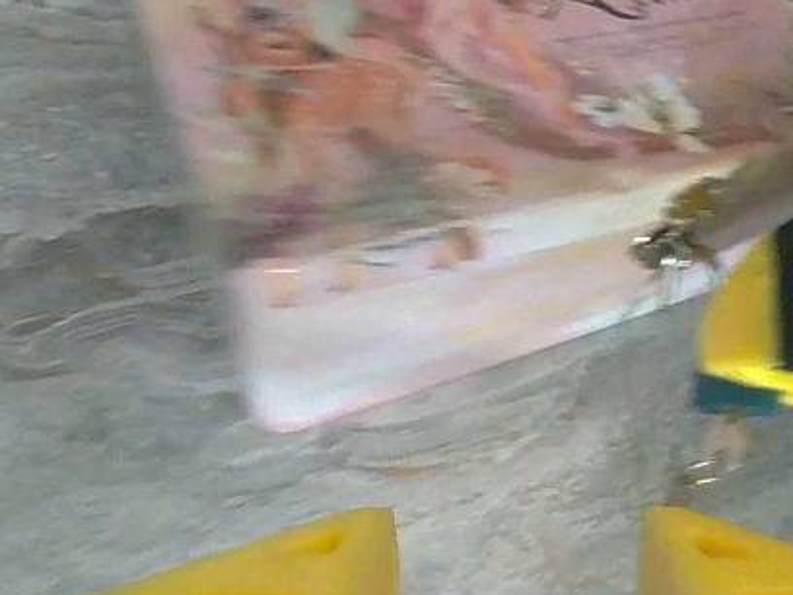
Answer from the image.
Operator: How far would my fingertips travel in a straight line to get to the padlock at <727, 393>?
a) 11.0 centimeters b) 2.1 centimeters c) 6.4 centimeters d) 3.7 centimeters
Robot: a
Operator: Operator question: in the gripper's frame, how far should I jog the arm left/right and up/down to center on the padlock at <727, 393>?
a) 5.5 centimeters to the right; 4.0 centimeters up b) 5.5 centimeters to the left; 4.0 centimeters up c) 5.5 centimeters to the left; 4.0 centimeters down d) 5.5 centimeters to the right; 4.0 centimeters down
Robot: d
